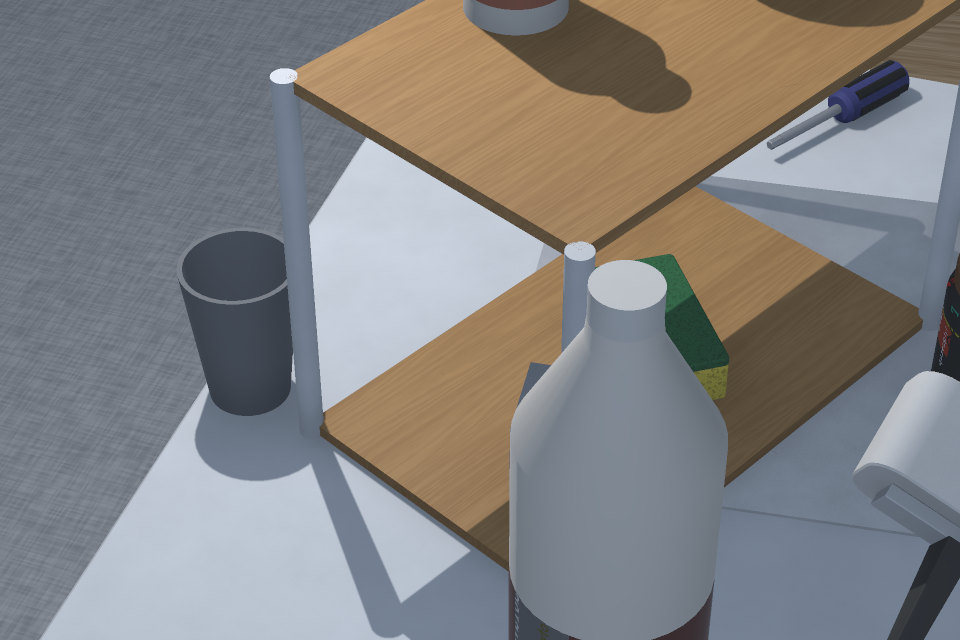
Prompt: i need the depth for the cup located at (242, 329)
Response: about 3.7 ft

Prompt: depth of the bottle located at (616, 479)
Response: about 2.6 ft

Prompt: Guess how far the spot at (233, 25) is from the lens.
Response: about 10.5 ft

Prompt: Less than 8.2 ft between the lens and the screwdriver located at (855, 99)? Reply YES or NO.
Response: YES

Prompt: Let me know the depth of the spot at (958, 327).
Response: about 3.7 ft

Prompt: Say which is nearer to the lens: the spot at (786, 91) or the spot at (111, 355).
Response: the spot at (786, 91)

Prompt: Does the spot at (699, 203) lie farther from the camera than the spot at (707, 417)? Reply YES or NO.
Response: YES

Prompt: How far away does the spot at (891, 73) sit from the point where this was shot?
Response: about 4.6 ft

